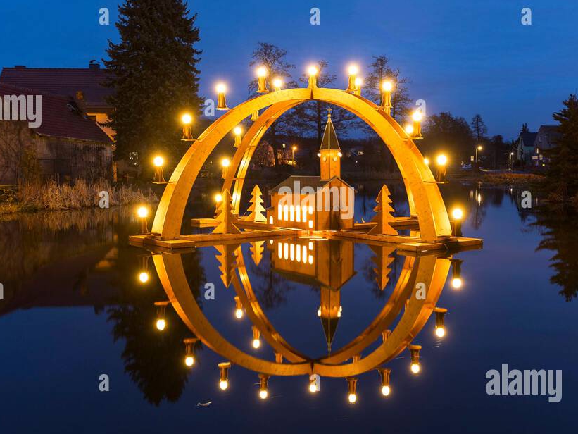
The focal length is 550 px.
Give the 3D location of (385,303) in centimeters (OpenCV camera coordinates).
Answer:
(148, 132, 839)

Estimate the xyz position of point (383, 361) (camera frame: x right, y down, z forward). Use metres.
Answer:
(1.01, 1.54, 5.82)

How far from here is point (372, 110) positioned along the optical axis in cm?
1367

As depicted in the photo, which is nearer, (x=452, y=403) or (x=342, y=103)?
(x=452, y=403)

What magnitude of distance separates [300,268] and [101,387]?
21.7 ft

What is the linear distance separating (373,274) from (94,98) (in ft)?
156

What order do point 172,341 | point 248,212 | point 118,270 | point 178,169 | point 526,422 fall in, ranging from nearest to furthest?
point 526,422, point 172,341, point 118,270, point 178,169, point 248,212

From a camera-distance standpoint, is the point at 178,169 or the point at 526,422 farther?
the point at 178,169

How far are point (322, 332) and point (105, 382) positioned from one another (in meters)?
2.71

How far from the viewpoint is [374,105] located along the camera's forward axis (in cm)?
1398

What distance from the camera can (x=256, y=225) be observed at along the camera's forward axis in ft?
60.9

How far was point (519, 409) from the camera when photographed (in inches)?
182

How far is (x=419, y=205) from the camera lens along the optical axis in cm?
1332

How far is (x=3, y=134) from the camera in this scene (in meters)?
28.5

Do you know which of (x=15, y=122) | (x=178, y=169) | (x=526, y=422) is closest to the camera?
(x=526, y=422)

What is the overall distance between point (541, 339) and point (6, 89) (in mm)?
30490

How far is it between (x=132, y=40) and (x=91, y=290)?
2961 cm

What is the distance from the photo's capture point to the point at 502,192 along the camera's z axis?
42.7 metres

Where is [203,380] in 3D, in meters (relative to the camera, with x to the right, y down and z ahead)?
(-0.83, 1.59, 5.37)

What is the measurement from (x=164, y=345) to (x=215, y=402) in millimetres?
1818

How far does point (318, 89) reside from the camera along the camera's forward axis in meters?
14.7

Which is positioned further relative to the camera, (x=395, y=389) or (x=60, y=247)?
(x=60, y=247)

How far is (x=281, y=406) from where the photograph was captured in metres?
4.75
